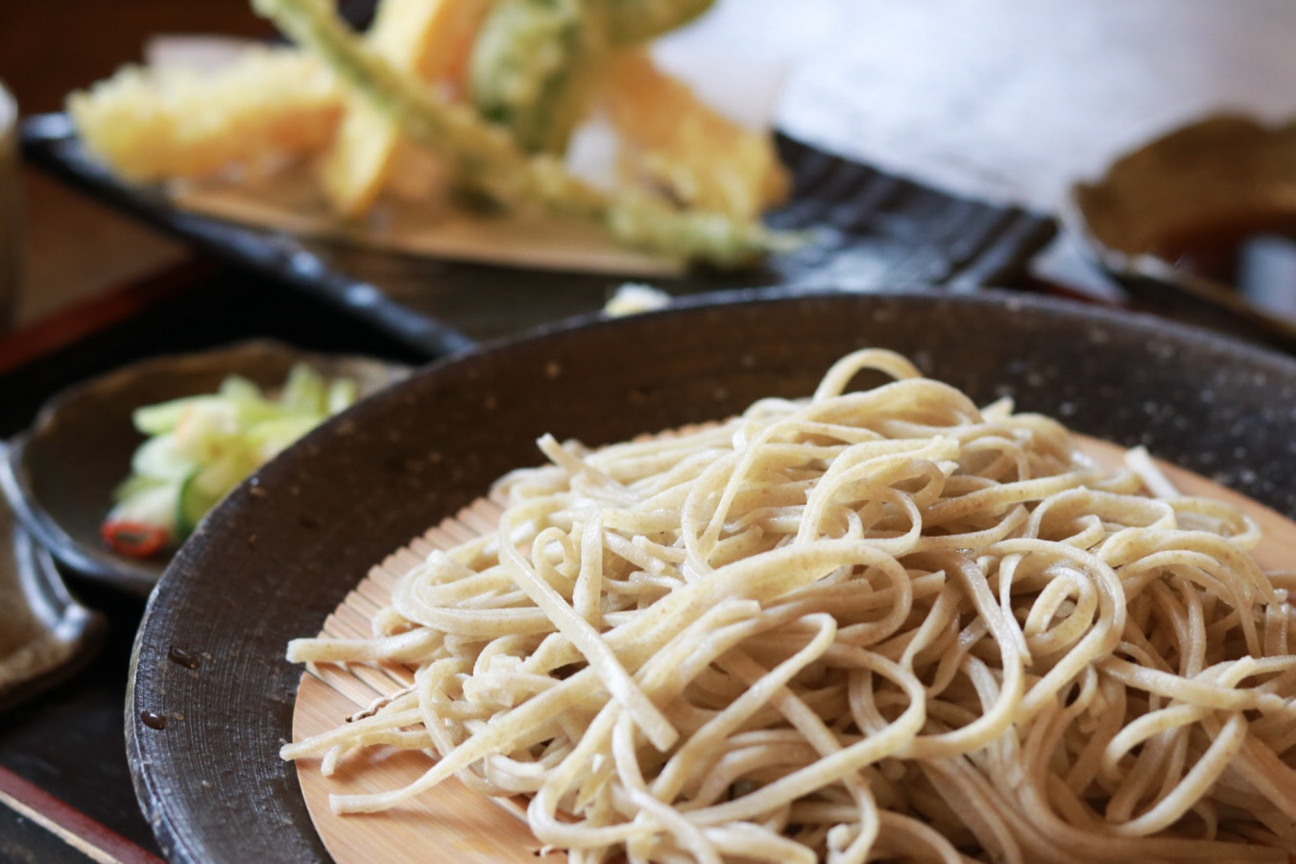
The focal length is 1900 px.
Q: Depth of the spot at pixel (192, 604) from the viewer? Report lengths in cm.
A: Around 28.3cm.
Q: How much distance lies between the black rectangular tray @ (520, 300) and the fried tempura piece @ (210, 115), point to point? Report lengths in cm.
A: Looks like 8.6cm.
Q: Depth of the black rectangular tray @ (520, 300) from the viewer? Report lengths in cm.
A: 43.0cm or so.
Q: Less than 100cm between the lens and the fried tempura piece @ (210, 115)? (yes/no)
A: Yes.
Q: Depth estimate for the spot at pixel (733, 201), please. Report lengths in cm.
A: 45.0cm.
Q: distance from camera to the spot at pixel (788, 738)? Report lengths in cm.
A: Estimated at 25.9cm.
Q: Find the depth of the spot at pixel (268, 588). Report lengths in cm.
A: Somewhere near 29.1cm.
Q: How distant is the spot at pixel (788, 738) from the spot at pixel (192, 604)? Report lengths in cm.
A: Roughly 9.1cm in a straight line.
